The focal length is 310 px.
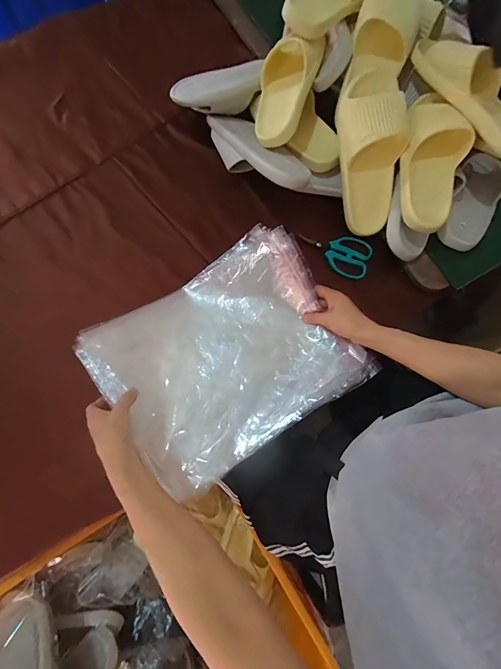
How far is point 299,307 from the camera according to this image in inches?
22.31

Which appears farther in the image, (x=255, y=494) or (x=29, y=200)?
(x=29, y=200)

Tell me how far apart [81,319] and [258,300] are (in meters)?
0.313

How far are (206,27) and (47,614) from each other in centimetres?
131.4

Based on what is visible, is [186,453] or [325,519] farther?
[186,453]

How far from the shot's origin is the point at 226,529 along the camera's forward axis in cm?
79.7

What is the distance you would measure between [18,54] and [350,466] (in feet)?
3.459

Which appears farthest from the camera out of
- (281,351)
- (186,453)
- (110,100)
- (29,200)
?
(110,100)

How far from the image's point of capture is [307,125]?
630 millimetres

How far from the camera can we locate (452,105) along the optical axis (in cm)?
52.9

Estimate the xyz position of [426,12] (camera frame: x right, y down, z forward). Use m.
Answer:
(0.304, -0.554, 0.542)

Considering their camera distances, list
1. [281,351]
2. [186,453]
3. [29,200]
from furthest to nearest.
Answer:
[29,200] > [281,351] > [186,453]

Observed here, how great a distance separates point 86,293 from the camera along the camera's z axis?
1.831 ft

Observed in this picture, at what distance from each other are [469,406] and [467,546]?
0.244m

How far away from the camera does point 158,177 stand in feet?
2.118

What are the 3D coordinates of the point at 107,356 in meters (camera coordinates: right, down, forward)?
(-0.231, 0.035, 0.507)

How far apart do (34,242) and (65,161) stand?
19.2 centimetres

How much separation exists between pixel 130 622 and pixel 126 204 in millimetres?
899

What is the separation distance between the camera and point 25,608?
1.899 ft

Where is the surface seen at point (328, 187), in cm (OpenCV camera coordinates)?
(15.5, -29.3, 62.4)

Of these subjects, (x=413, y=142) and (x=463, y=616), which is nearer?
(x=463, y=616)

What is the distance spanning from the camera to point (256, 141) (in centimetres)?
59.3

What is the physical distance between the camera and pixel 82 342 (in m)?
0.499
